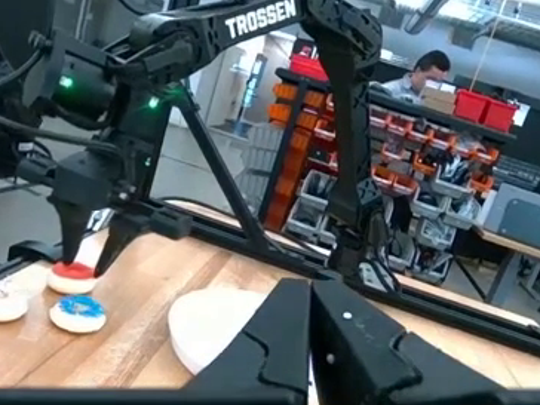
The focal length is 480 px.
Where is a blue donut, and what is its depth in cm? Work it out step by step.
Pixel: (77, 306)
Endpoints: (60, 306), (101, 306)
Size in pixels = 101 - 60 = 41 px
Real size ≈ 3.7 cm
Distance = focal length × real size / size in pixels = 480 × 3.7 / 41 = 43.3 cm
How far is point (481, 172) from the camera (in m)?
2.165
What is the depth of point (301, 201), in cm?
242.4
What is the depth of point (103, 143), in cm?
44.9
